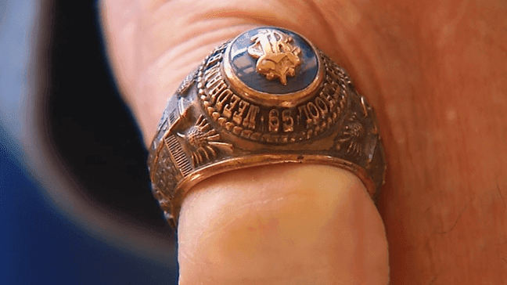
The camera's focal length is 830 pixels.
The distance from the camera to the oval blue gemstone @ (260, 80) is 8.4 cm.
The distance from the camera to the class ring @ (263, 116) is 8.4 cm.
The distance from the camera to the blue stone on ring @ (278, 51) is 8.5 cm.
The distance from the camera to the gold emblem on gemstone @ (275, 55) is 8.4 cm.
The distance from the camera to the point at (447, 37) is 9.8 cm.
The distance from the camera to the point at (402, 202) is 9.8 cm.
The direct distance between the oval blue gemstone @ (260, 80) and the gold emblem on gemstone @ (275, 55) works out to 0.3 cm.
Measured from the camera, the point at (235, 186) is 8.3 cm away.
